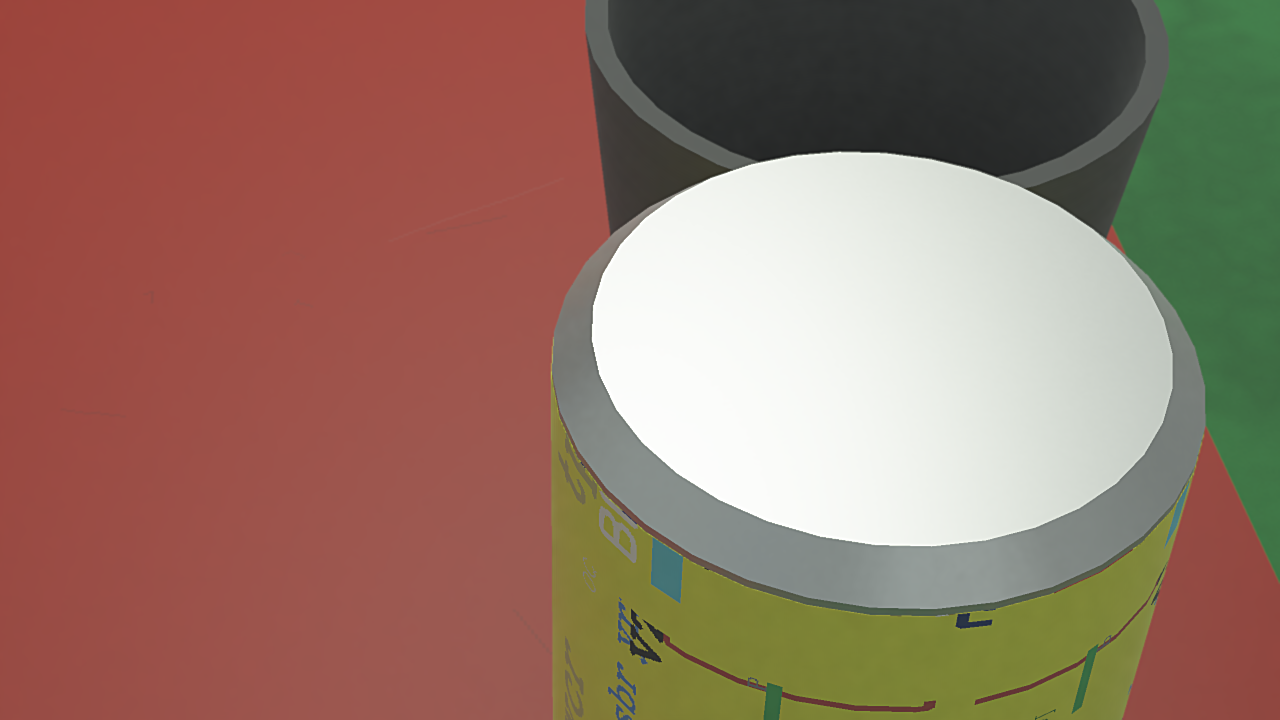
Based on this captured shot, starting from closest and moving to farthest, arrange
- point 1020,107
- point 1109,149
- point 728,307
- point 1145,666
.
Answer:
point 728,307, point 1109,149, point 1020,107, point 1145,666

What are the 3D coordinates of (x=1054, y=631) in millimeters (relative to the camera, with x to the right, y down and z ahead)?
(39, 25, 201)

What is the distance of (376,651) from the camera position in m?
0.338

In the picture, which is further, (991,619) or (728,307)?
(728,307)

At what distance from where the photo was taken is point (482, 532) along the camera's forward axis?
1.170 ft

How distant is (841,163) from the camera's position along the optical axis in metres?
0.234

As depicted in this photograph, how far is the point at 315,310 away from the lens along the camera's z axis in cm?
39.6

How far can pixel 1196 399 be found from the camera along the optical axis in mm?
212

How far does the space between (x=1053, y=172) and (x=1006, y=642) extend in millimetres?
79

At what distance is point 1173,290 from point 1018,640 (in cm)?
22.1

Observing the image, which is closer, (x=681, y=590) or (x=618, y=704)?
(x=681, y=590)

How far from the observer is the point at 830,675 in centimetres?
20.0

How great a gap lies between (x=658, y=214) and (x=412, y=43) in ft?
0.798

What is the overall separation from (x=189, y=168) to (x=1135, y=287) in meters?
0.251

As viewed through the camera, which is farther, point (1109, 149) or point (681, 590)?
point (1109, 149)

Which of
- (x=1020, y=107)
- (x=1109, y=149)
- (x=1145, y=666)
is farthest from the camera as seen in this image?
(x=1145, y=666)

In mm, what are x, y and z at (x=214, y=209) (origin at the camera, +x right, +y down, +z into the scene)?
(-83, -29, 416)

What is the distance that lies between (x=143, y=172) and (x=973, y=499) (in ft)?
0.872

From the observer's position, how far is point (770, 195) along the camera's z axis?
229 millimetres

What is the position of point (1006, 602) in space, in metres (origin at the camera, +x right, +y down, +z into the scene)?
(0.033, 0.022, 0.194)

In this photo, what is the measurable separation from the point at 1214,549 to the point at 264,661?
0.158 metres

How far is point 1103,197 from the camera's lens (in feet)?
0.889

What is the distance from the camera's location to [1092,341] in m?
0.214
